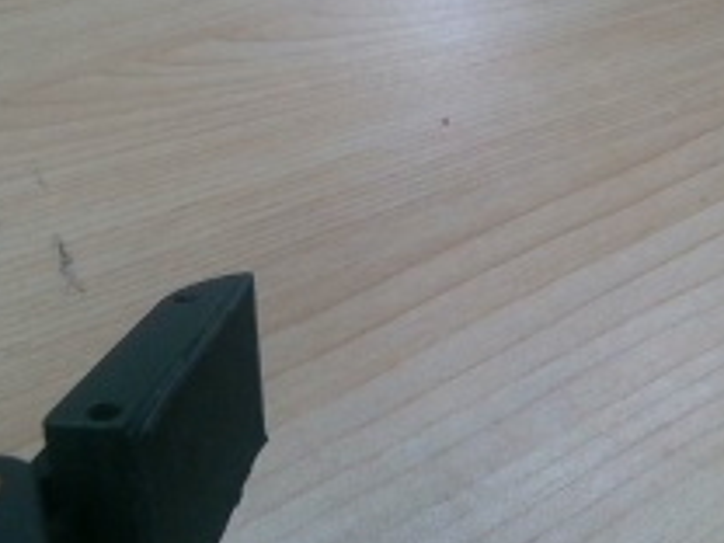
1. What is the depth value of the spot at pixel [287, 140] in m? Answer in a sentence.
Seen from the camera, the spot at pixel [287, 140] lies at a depth of 0.214 meters.
2. What is the depth value of the spot at pixel [106, 22] in m? Answer in a sentence.
Seen from the camera, the spot at pixel [106, 22] lies at a depth of 0.245 meters.
3. What is the depth value of the spot at pixel [412, 342] in m? Answer in a sentence.
Seen from the camera, the spot at pixel [412, 342] lies at a depth of 0.176 meters.
4. What is the depth value of the spot at pixel [241, 130] in m? Answer in a sentence.
Seen from the camera, the spot at pixel [241, 130] lies at a depth of 0.217 meters.
5. What is the depth value of the spot at pixel [673, 485] in m? Answer in a sentence.
Seen from the camera, the spot at pixel [673, 485] lies at a depth of 0.154 meters.
